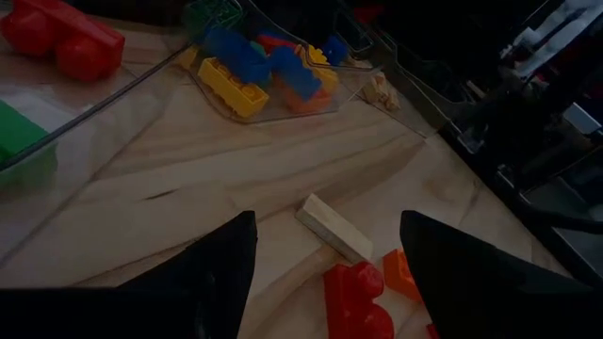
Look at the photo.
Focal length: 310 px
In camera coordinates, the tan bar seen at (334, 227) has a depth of 279 mm.
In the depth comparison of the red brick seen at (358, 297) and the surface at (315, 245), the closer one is the red brick seen at (358, 297).
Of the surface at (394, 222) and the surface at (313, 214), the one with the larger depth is the surface at (394, 222).
